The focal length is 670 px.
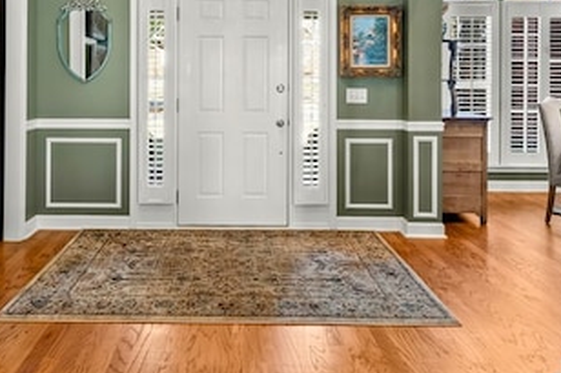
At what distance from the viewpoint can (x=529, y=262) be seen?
4.78 meters

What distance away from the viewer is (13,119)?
496 cm

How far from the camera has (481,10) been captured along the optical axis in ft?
23.4

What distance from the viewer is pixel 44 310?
3589 mm

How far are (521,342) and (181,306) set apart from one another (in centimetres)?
172

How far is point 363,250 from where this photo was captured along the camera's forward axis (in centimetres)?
500

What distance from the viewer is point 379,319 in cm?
362

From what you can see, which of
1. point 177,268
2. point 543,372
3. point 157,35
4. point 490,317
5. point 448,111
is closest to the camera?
point 543,372

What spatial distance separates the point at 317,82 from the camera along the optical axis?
18.1 feet

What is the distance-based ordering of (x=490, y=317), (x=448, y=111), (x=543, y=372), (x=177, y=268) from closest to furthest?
(x=543, y=372) < (x=490, y=317) < (x=177, y=268) < (x=448, y=111)

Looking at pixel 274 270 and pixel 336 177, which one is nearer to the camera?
pixel 274 270

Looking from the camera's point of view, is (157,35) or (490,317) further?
(157,35)

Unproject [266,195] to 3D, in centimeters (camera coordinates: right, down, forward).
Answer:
(-12, 7, 563)

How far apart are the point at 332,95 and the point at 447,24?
238 cm

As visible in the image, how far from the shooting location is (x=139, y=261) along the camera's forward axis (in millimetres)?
4563

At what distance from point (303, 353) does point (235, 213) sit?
8.44ft

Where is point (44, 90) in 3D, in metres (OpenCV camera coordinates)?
(-1.93, -0.79, 5.31)

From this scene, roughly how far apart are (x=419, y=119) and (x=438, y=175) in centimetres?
48

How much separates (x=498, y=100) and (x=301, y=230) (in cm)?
305

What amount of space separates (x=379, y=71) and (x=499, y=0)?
8.16 feet

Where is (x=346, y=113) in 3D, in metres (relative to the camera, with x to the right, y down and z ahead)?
(0.55, -0.61, 5.56)

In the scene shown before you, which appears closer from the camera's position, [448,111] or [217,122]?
[217,122]

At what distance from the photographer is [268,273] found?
4340mm
